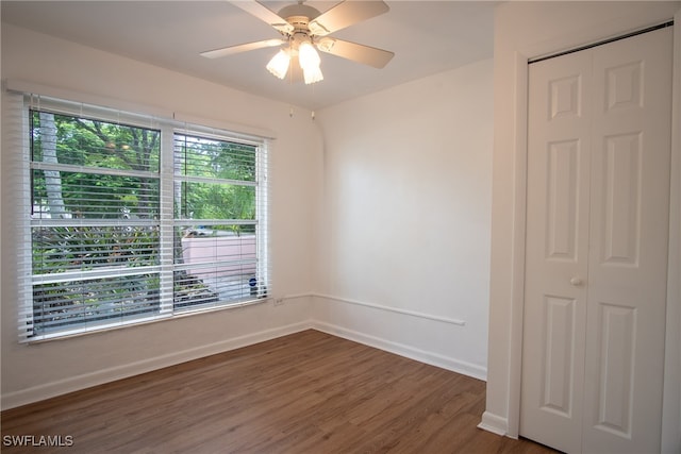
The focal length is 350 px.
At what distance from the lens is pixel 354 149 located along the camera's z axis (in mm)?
3887

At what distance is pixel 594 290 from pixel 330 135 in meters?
3.06

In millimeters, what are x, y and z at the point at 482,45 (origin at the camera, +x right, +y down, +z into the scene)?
(1076, -1378, 2625)

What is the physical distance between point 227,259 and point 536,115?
2.99m

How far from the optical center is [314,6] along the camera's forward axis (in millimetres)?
2125

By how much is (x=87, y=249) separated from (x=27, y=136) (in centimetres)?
89

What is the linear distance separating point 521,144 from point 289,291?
2912 millimetres

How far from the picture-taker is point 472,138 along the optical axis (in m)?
2.97

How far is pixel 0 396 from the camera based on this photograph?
2357 millimetres

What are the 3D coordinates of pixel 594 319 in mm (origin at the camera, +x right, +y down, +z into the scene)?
(1376, 502, 1879)

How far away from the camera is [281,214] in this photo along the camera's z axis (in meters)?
4.02

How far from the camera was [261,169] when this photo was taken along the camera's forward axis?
12.7ft

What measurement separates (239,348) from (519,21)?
3583 mm

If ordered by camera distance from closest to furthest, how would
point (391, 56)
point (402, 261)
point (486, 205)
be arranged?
point (391, 56) → point (486, 205) → point (402, 261)

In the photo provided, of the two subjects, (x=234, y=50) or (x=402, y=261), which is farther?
(x=402, y=261)

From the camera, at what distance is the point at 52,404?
8.04ft

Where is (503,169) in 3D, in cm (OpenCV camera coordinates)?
(101, -36, 214)

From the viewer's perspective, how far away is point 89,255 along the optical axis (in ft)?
8.96

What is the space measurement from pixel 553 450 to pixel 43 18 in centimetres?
420

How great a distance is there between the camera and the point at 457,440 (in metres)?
2.09

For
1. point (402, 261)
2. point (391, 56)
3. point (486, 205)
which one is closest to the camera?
point (391, 56)

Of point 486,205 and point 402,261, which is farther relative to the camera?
point 402,261

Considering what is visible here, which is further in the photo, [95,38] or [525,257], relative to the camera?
[95,38]
